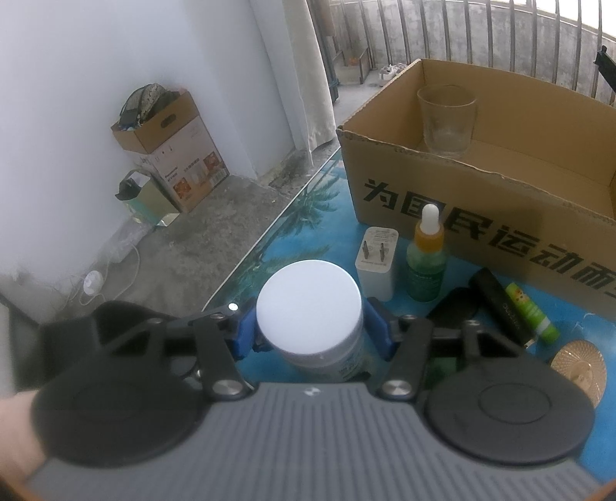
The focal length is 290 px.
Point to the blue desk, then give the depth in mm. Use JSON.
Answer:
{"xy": [308, 216], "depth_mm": 342}

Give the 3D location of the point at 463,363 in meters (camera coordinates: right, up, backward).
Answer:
(0.041, -0.035, -0.066)

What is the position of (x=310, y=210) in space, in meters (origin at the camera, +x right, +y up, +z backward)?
(-0.003, 0.032, -0.347)

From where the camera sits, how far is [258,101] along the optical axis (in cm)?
107.9

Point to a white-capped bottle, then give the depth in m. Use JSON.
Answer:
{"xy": [310, 310], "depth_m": 0.110}

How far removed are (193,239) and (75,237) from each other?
2.605 ft

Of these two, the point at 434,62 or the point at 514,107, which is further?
the point at 434,62

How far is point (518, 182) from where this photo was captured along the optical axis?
0.473ft

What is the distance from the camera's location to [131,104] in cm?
103.5

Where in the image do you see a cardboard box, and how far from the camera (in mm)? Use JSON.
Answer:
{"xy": [481, 216], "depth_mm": 189}

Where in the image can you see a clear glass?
(447, 119)

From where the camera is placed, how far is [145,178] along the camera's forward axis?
1.16 m

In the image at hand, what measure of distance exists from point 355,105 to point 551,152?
148.4 centimetres

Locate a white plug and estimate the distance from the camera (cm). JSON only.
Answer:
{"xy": [375, 262], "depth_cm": 21.9}

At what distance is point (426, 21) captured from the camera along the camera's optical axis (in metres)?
1.45

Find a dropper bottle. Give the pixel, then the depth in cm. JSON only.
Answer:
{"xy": [426, 256], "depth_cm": 19.3}

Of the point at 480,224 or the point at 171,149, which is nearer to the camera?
the point at 480,224

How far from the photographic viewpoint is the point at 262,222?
111.6 centimetres

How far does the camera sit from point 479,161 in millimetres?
322

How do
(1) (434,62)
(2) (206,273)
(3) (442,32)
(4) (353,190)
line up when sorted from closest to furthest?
(4) (353,190), (1) (434,62), (2) (206,273), (3) (442,32)

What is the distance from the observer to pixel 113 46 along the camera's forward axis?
0.92 metres

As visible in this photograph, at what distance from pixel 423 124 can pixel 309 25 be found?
0.90 metres

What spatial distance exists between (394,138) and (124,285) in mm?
1289
